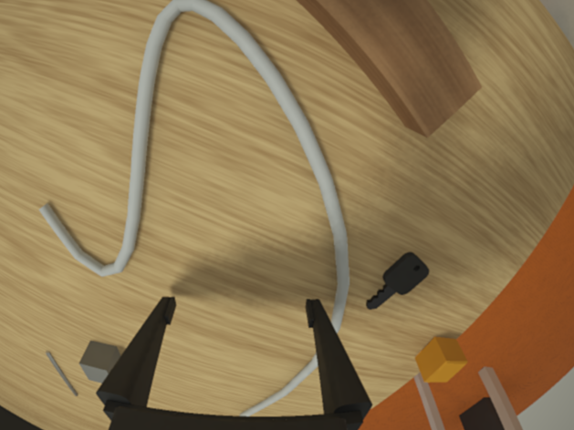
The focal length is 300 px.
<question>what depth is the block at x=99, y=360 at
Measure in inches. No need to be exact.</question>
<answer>6 inches</answer>
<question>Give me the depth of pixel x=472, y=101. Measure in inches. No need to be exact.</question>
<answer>5 inches</answer>
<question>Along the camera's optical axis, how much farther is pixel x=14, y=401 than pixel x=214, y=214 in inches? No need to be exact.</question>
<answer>5 inches</answer>
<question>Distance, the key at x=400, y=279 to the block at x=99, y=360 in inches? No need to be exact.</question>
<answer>8 inches</answer>
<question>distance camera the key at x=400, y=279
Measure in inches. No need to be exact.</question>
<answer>6 inches</answer>
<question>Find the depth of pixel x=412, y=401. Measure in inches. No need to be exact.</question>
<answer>65 inches</answer>
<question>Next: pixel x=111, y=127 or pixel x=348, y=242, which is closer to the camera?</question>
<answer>pixel x=111, y=127</answer>
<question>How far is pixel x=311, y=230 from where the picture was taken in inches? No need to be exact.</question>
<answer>6 inches</answer>
